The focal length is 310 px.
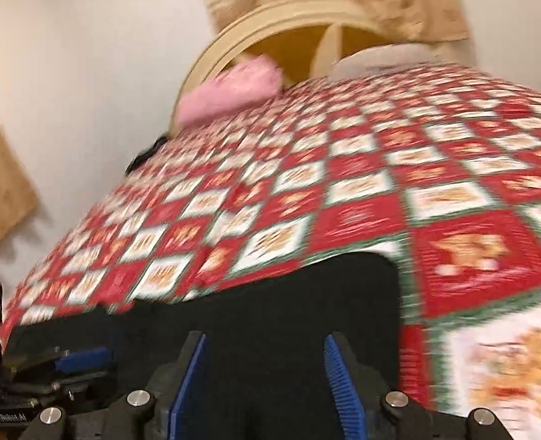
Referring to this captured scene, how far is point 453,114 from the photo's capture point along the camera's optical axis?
1.798 feet

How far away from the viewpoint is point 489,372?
10.5 cm

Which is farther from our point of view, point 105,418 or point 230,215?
point 230,215

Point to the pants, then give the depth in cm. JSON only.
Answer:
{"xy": [301, 314], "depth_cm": 17.6}

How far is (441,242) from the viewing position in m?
0.199

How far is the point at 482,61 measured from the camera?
4.524 ft

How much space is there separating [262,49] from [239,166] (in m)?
1.319

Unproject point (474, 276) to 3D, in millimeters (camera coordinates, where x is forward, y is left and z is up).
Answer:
(156, -125, -31)

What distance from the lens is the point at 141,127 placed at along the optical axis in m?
2.045

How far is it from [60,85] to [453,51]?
250.3 centimetres

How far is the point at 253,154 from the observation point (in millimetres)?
719

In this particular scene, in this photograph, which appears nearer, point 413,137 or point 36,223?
point 413,137

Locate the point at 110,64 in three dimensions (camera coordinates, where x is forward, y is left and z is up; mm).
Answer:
(1814, 1136, 1168)

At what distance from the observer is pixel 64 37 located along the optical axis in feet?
5.346

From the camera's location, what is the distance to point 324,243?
27.0 centimetres

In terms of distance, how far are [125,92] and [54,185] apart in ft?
2.784

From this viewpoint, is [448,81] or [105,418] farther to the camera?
[448,81]

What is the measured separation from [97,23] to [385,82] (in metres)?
1.998
